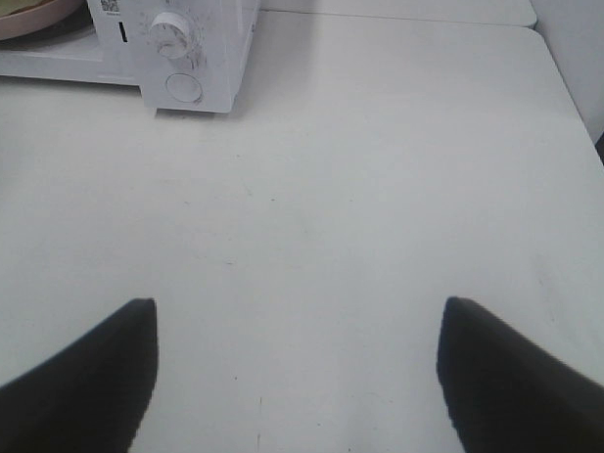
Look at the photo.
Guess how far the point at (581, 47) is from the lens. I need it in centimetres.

56.6 centimetres

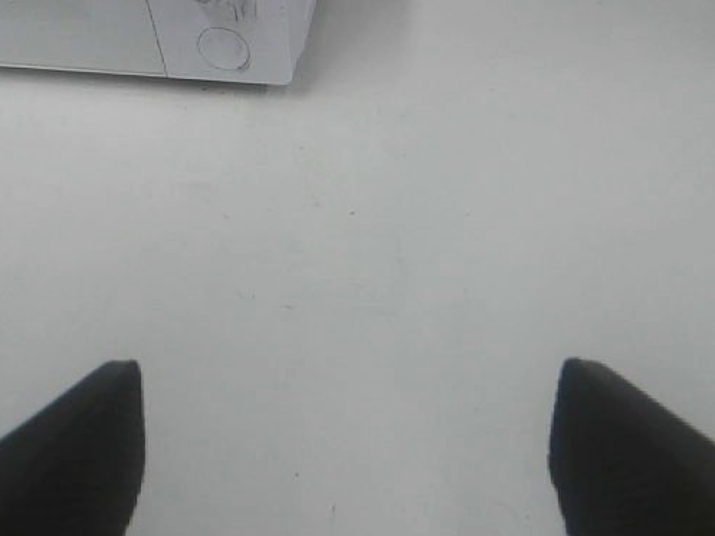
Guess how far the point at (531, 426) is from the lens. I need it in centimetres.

37.9 centimetres

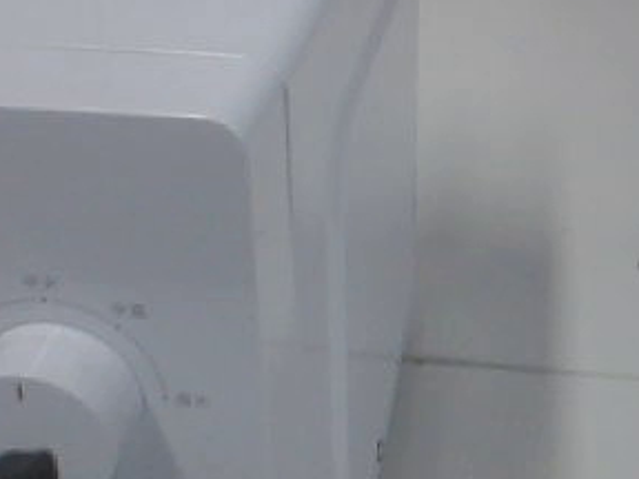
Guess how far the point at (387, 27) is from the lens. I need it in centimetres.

39.5 centimetres

